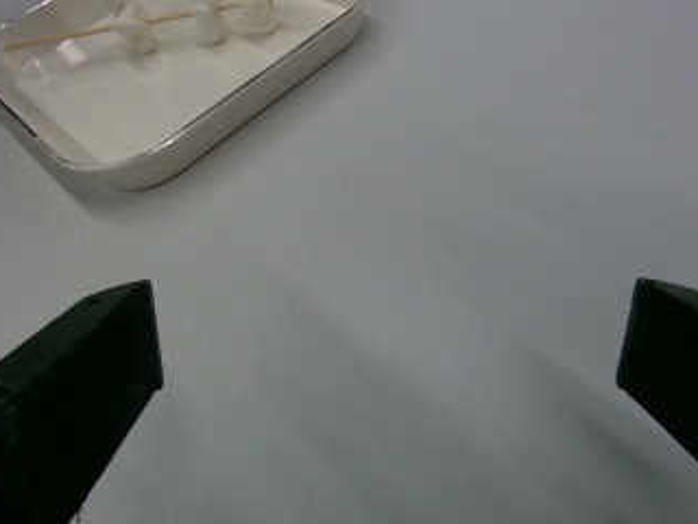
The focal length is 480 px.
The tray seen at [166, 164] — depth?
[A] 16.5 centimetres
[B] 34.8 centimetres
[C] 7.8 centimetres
A
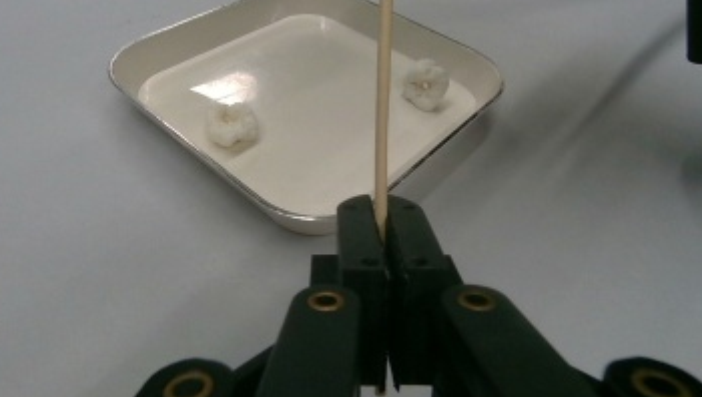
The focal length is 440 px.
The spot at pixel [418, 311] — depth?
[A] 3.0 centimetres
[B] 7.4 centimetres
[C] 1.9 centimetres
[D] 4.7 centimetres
B
